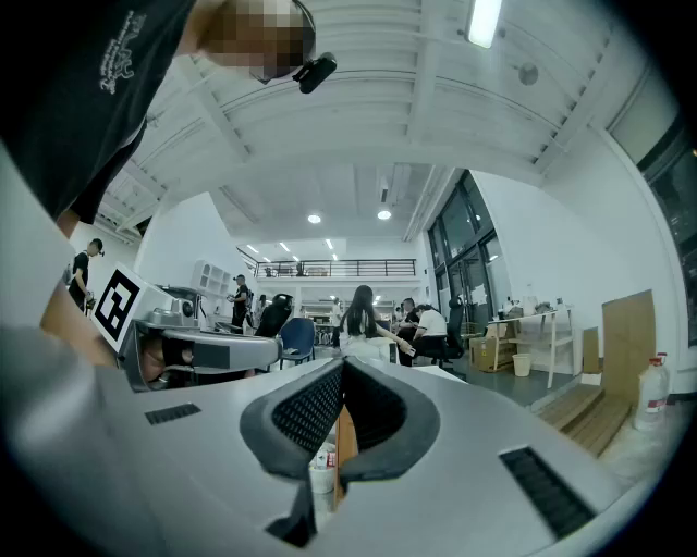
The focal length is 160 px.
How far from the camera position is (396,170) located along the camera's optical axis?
177.88 inches

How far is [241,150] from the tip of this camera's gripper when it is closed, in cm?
224.6

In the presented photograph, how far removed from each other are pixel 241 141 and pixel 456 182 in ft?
17.600

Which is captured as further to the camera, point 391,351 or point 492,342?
point 492,342

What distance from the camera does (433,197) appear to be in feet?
16.201

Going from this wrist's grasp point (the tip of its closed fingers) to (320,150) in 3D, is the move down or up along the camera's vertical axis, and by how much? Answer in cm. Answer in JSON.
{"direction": "up", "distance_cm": 127.3}

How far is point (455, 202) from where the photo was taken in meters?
4.402

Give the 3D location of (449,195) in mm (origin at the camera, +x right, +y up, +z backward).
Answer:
(3308, 2509, -4534)

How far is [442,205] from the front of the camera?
5004 mm

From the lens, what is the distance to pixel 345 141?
1384 millimetres

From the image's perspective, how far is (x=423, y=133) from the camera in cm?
125.4

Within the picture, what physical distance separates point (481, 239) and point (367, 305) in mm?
3606

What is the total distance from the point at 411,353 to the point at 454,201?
512.6cm

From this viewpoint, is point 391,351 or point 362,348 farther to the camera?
point 362,348

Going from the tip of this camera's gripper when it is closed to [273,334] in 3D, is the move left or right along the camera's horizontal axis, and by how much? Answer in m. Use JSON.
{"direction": "left", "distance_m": 0.859}

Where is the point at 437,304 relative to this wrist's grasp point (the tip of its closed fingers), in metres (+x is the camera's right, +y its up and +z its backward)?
(3.394, -1.179, -5.562)

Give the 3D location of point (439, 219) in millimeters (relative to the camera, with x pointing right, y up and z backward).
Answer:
(3479, 2008, -5567)

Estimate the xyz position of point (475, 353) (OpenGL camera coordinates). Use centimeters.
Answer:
(211.9, -135.8, -213.3)

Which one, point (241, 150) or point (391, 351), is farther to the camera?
point (241, 150)

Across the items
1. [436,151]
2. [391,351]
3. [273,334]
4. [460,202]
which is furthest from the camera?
[460,202]

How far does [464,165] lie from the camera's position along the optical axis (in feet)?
4.673

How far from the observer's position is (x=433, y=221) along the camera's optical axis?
5939 mm

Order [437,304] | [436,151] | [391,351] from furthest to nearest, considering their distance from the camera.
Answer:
[437,304]
[436,151]
[391,351]

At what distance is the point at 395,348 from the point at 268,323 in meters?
1.366

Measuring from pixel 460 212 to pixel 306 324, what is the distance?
5.177m

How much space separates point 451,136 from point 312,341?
9.152 ft

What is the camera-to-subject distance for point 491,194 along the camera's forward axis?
8.046 feet
